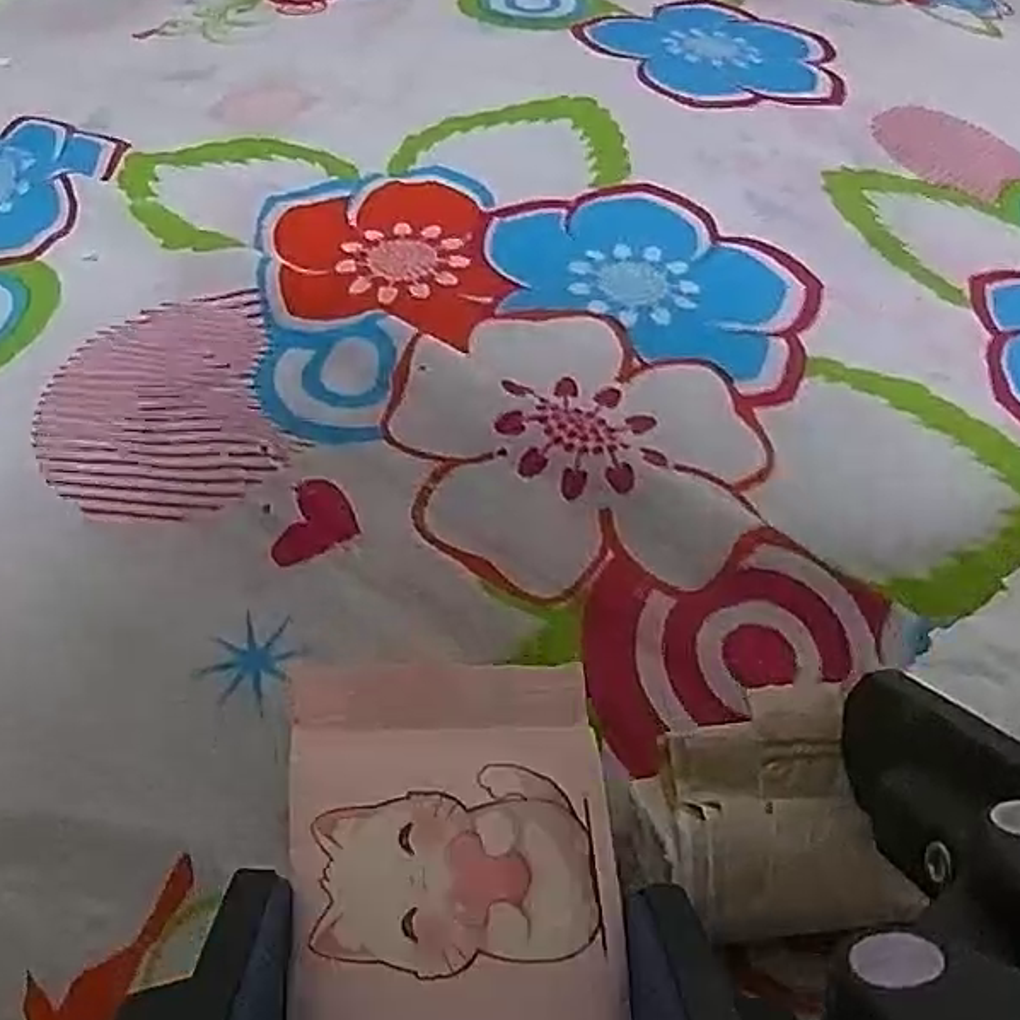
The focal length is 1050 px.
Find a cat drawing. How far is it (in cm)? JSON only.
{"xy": [434, 886], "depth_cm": 12.1}
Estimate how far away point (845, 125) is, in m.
0.256
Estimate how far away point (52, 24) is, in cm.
32.8
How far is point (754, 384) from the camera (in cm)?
18.9
